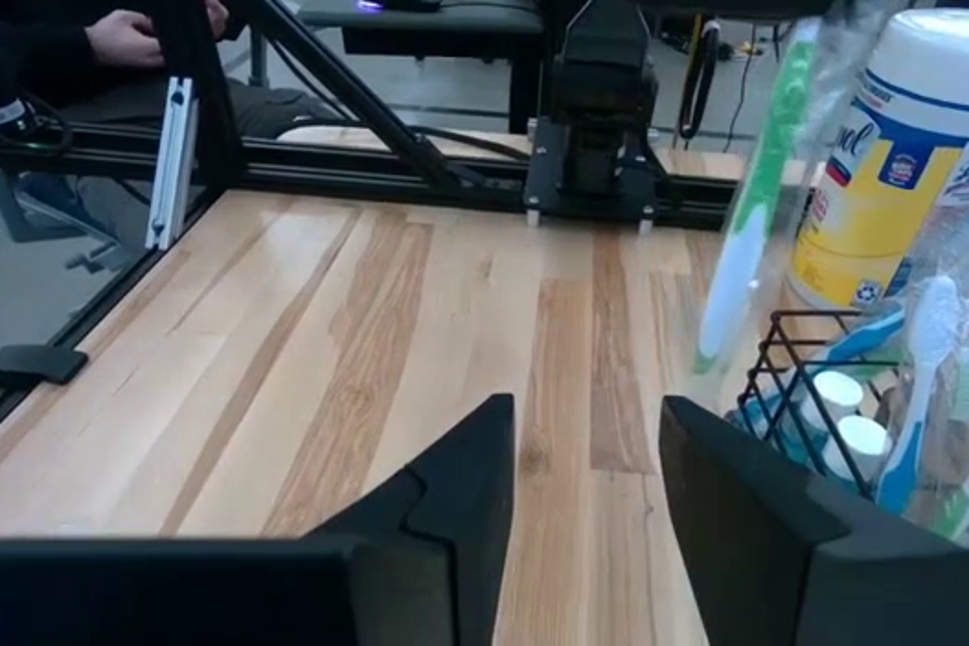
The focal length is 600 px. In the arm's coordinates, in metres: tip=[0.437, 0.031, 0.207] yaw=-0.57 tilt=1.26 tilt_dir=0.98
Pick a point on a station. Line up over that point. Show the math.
Station: at (808, 398)
Spot straight below the gripper: below the image
Offset right in the image ≈ 0.132 m
Offset up in the image ≈ 0.131 m
Image right, in the arm's axes = (cos(yaw), sin(yaw)) = (cos(-0.57), sin(-0.57)) = (0.842, -0.540)
Image up, in the arm's axes = (-sin(yaw), cos(yaw)) = (0.540, 0.842)
Move = offset right × image right + offset up × image up = 0.132 × (0.842, -0.540) + 0.131 × (0.540, 0.842) = (0.182, 0.039) m
Target = tip + move = (0.437, 0.031) + (0.182, 0.039) = (0.619, 0.070) m
Length of the move = √(0.182² + 0.039²) = 0.186 m
Already lined up (within 0.02 m)? 0.186 ≥ 0.02, so no
